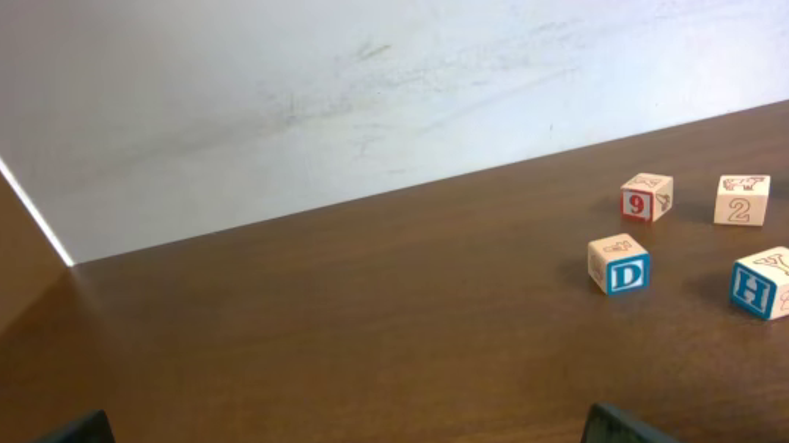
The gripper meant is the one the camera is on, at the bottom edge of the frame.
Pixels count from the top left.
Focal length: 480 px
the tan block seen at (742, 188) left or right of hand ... right
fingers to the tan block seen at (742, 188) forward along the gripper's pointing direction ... 0.281 m
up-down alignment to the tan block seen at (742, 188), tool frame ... 0.035 m down
